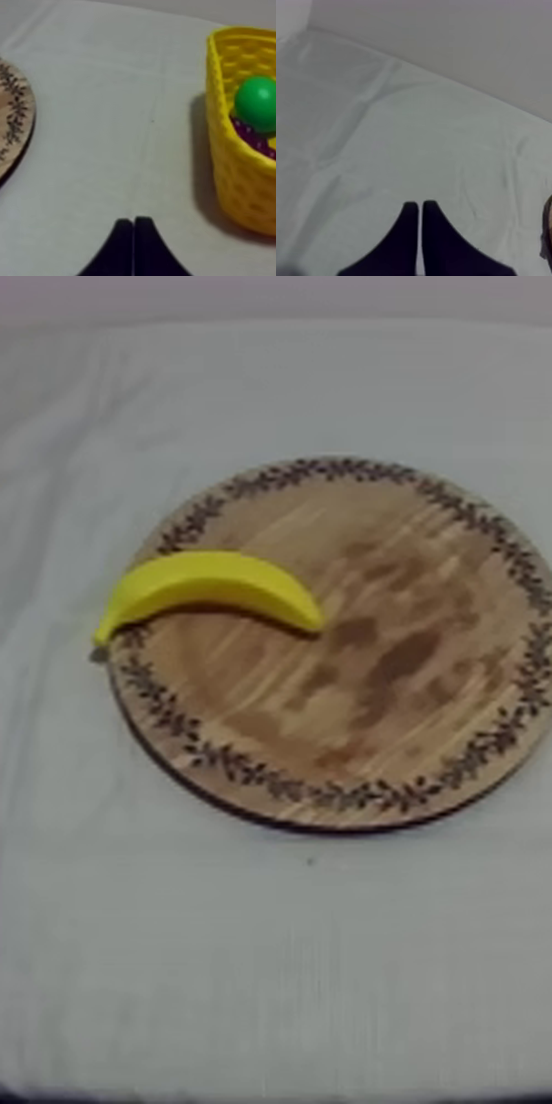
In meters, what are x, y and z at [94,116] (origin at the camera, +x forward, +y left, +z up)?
(0.390, 0.048, 0.024)

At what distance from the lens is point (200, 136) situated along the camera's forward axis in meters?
0.390

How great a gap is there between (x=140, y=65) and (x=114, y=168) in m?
0.186

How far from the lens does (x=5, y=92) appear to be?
1.279 ft

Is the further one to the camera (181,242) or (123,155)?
(123,155)

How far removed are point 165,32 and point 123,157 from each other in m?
0.287

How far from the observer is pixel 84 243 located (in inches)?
11.04

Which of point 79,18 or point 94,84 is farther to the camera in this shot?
point 79,18

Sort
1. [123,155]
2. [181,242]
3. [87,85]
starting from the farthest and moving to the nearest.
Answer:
[87,85], [123,155], [181,242]

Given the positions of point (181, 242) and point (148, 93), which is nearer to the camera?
point (181, 242)

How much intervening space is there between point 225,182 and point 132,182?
0.303 feet

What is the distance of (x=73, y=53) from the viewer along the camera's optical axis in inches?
18.86

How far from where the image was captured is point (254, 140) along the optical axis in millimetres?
316

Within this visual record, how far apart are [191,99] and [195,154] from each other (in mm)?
94

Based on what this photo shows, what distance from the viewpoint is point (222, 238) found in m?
0.300

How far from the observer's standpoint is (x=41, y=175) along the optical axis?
32.3cm

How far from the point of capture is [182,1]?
598mm

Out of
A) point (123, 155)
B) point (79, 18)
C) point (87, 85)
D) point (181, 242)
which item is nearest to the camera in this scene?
point (181, 242)

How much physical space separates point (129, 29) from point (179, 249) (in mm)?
378

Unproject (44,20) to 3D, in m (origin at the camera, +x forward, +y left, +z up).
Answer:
(0.541, 0.152, 0.193)

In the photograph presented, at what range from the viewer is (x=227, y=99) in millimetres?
409

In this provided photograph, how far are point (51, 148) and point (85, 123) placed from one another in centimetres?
5.1

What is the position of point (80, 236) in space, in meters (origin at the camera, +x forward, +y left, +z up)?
(0.285, 0.048, -0.082)
